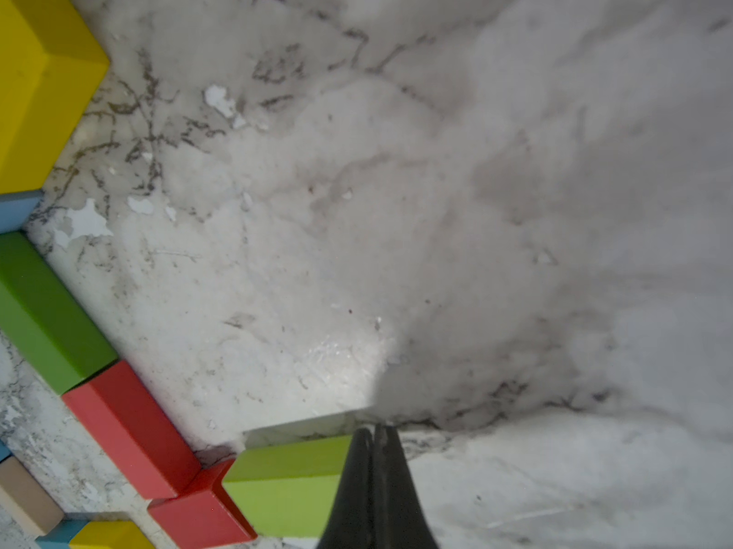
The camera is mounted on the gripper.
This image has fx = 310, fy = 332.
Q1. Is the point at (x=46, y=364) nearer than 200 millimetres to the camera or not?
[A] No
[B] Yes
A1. [B]

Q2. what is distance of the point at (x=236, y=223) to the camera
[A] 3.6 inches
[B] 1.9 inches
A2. [A]

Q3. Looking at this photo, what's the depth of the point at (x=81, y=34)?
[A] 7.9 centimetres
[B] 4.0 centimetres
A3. [A]

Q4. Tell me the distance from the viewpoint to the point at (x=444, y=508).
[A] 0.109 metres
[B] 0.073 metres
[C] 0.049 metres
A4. [A]

